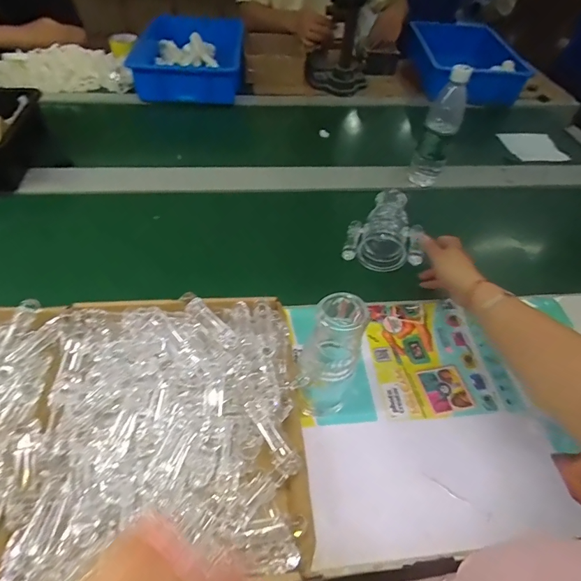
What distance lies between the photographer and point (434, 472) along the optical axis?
18.39 inches

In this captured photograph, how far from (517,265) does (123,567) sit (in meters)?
1.15

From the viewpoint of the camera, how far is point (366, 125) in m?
1.20

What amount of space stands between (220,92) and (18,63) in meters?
0.53

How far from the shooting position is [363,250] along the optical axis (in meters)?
0.68

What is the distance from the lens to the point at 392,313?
1.984ft

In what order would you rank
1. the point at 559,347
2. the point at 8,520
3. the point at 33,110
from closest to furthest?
the point at 8,520 → the point at 559,347 → the point at 33,110

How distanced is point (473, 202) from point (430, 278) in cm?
36.5

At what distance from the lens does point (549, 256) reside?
1044 millimetres

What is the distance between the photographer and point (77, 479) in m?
0.36

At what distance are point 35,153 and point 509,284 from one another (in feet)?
4.06

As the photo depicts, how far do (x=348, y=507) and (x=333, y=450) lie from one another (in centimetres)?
6.2

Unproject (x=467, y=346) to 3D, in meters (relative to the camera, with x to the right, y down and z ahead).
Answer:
(0.262, 0.083, 0.577)

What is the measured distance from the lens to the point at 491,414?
0.51 metres

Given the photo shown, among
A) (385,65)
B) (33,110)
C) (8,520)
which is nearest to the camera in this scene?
(8,520)

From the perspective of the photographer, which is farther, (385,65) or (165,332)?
(385,65)

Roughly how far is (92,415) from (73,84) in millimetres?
964

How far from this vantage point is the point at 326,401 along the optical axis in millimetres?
509

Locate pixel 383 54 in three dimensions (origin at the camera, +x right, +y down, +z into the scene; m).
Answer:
(0.257, -0.656, 1.083)

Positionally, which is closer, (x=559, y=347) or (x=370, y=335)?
(x=559, y=347)

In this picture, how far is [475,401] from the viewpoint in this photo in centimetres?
52.3

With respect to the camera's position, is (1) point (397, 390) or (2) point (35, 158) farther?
(2) point (35, 158)

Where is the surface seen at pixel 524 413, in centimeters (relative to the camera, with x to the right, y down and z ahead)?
(31.0, 16.2, 51.7)
